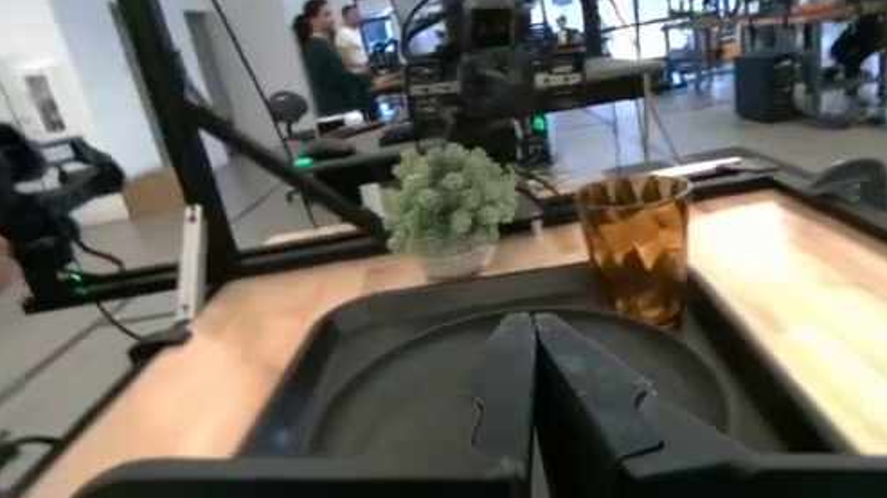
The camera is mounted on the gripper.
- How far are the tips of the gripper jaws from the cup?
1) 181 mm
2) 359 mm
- 2
